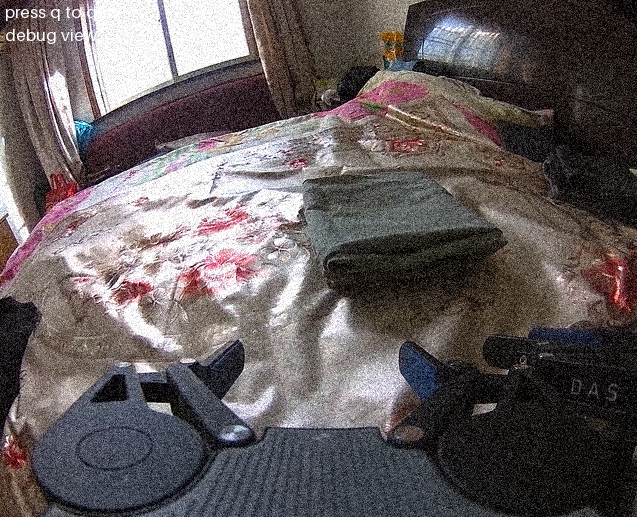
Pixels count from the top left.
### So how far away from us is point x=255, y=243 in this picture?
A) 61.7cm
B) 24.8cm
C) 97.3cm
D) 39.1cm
D)

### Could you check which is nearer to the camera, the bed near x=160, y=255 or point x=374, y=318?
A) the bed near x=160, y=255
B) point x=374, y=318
B)

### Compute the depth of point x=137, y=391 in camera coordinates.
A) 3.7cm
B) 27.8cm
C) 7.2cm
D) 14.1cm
C)

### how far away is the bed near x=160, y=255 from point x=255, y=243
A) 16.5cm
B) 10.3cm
A)

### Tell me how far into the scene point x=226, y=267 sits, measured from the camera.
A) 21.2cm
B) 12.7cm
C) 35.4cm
C)

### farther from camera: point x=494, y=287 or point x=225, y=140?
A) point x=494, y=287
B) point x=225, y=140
B)

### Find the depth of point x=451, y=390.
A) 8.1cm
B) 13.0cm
A)

